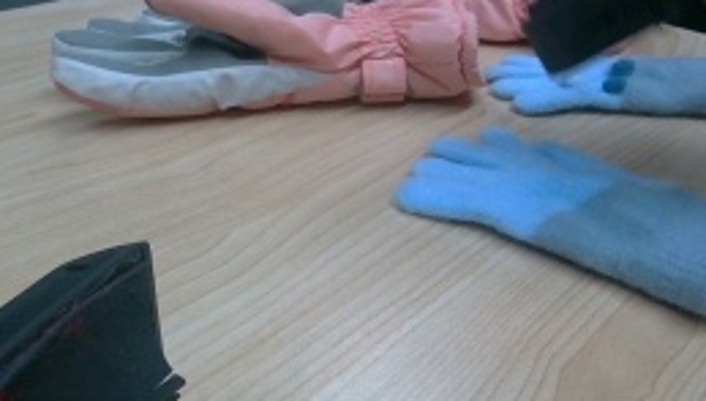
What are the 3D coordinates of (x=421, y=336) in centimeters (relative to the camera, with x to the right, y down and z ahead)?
(2.0, 4.1, 17.3)

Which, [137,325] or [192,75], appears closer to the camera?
[137,325]

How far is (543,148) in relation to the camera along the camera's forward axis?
10.06 inches

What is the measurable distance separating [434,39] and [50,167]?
180mm

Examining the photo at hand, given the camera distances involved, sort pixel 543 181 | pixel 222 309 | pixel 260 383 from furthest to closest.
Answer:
pixel 543 181 > pixel 222 309 > pixel 260 383

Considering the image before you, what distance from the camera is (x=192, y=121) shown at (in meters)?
0.30

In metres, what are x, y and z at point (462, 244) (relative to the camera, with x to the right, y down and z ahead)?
(0.040, 0.016, 0.212)

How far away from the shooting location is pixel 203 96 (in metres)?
0.29

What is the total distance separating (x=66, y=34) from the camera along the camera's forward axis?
305 mm

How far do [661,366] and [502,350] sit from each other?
0.148 ft

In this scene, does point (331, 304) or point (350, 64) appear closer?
point (331, 304)

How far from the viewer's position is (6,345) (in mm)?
63

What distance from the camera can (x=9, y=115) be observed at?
0.30 meters

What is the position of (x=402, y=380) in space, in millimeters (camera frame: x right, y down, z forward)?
(14, 50, 159)

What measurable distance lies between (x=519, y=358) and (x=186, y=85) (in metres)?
0.20

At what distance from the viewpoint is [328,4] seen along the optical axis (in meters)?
0.33

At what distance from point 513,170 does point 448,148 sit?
31 mm

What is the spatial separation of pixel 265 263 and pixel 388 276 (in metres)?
0.04

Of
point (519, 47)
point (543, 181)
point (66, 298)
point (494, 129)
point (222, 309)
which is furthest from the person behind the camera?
point (519, 47)

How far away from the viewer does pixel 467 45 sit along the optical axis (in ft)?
0.92

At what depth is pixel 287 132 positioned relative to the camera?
288 mm

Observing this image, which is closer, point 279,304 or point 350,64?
point 279,304

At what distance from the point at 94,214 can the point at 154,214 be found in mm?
22
